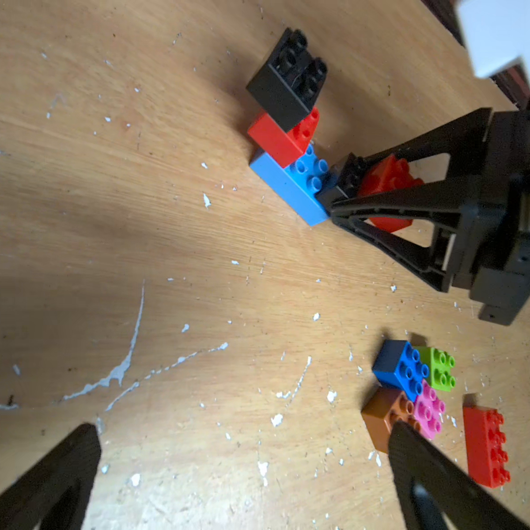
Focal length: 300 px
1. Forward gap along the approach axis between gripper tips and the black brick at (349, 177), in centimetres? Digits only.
13.8
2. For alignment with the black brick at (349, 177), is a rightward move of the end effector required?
yes
